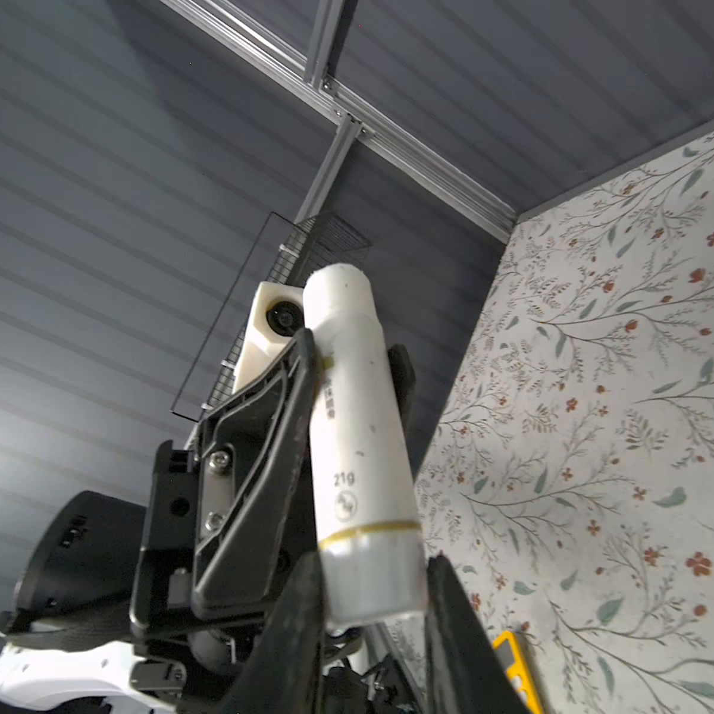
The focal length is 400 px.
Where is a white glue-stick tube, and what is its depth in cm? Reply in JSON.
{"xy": [371, 554], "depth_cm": 8.3}
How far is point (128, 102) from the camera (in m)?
0.647
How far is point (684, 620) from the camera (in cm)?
29.4
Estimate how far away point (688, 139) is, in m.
0.496
